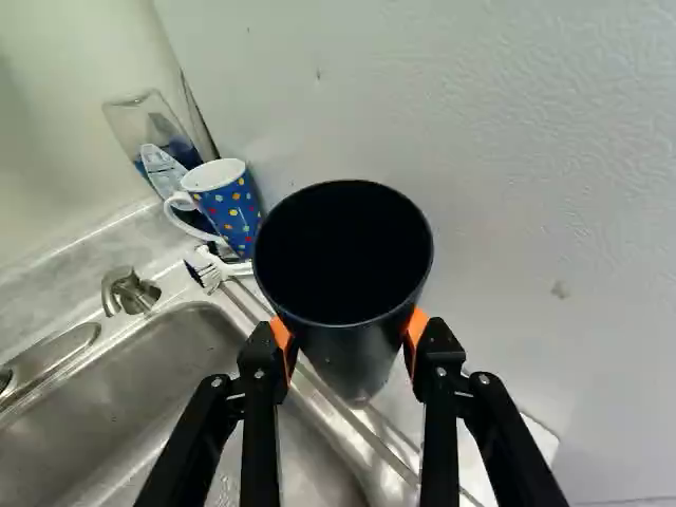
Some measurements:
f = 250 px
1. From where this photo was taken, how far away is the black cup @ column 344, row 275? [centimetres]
From the lens, the black cup @ column 344, row 275 is about 17.9 centimeters away.
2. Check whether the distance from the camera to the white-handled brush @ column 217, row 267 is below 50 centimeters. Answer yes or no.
Yes.
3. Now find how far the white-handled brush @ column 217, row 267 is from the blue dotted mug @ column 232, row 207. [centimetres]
distance from the blue dotted mug @ column 232, row 207 to the white-handled brush @ column 217, row 267 is roughly 9.4 centimeters
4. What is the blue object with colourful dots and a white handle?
It is a mug.
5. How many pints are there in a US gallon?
There are eight pints in a US gallon.
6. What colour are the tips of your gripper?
Orange
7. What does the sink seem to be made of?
Stainless steel
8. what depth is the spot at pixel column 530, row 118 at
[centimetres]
The spot at pixel column 530, row 118 lies at roughly 11.6 centimeters from the camera.
